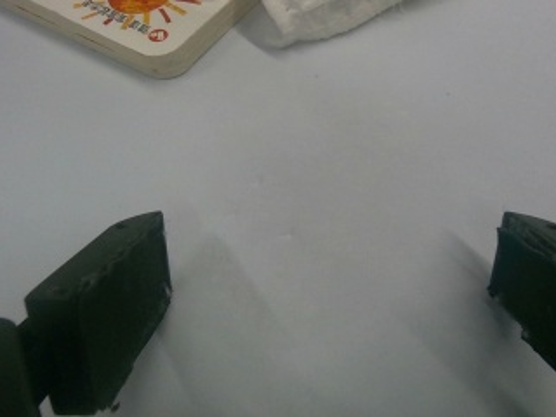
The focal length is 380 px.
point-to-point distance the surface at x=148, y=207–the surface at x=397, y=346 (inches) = 3.1
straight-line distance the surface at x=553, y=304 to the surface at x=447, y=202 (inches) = 1.8
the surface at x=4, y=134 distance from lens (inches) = 5.1
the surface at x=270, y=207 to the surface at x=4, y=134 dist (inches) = 3.7
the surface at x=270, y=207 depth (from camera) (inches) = 4.4
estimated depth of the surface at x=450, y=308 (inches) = 3.7
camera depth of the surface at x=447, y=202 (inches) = 4.3
